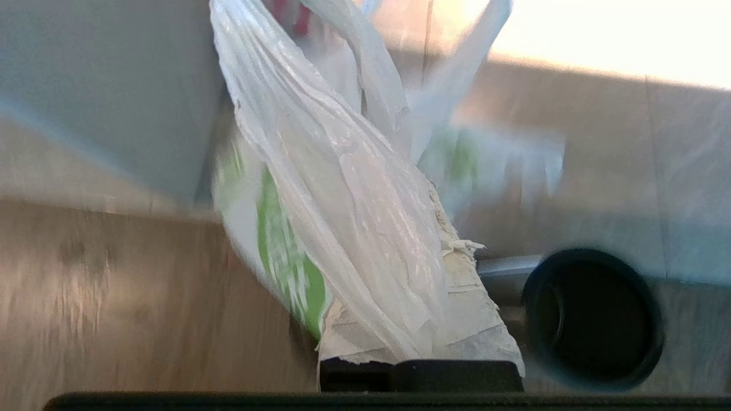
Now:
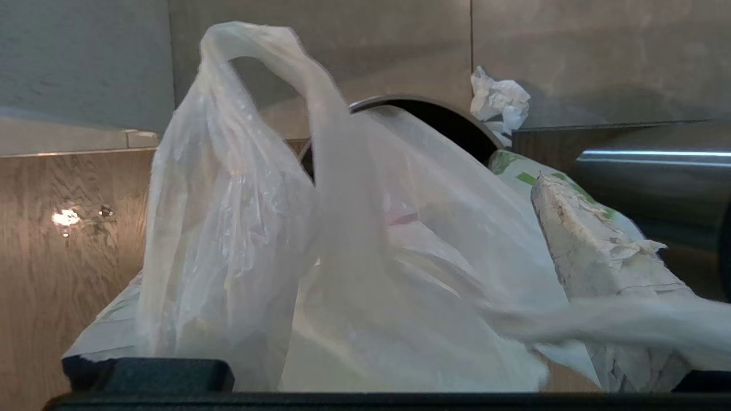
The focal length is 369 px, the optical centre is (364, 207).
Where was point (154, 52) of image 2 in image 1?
[199, 156]
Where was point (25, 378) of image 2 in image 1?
out of view
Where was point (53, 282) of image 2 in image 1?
[31, 315]
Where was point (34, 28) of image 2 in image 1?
[150, 132]
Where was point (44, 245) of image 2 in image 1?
[37, 281]
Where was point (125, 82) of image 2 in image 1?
[178, 171]
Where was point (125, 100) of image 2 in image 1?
[174, 182]
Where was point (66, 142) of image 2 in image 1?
[95, 202]
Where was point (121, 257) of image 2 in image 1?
[108, 302]
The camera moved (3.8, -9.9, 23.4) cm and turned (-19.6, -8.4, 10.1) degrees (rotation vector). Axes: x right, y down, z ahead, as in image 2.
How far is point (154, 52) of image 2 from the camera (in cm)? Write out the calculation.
Same point in image 1: (199, 156)
Lens distortion: small
Corrected for the turn = (199, 156) rotated by (19.6, 8.4, -10.1) degrees = (230, 51)
Shift in x = 230 - 154 = 76 px
Pixels from centre = 230 - 364 = -134 px
Depth = (focal length · move right - pixels from centre · move ahead) / shift = (369 · 3.8 - (-134) · 23.4) / 76 = (1402.2 - (-3135.6)) / 76 = 4537.8 / 76 = 59.7 cm
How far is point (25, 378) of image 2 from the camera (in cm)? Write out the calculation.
Same point in image 1: out of view, so can't triangulate
Estimated depth ≈ 73.4 cm
